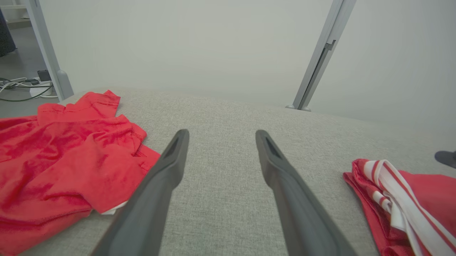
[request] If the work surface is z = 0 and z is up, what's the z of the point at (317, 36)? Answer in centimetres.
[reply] Its height is 12.8 centimeters.
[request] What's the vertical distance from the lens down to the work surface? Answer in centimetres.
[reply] The camera is at 17.5 centimeters.
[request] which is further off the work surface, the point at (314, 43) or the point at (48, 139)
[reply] The point at (314, 43) is higher.
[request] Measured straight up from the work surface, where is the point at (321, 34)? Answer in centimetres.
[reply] Its height is 13.5 centimeters.
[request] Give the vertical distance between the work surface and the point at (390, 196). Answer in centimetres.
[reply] Its height is 3.7 centimeters.
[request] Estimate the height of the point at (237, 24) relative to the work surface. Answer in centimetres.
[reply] It's 12.7 centimeters up.
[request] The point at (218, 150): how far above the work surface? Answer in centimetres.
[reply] Its height is 0.0 centimeters.
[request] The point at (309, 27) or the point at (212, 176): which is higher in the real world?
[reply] The point at (309, 27) is higher.
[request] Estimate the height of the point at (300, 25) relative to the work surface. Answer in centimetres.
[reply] Its height is 15.0 centimeters.
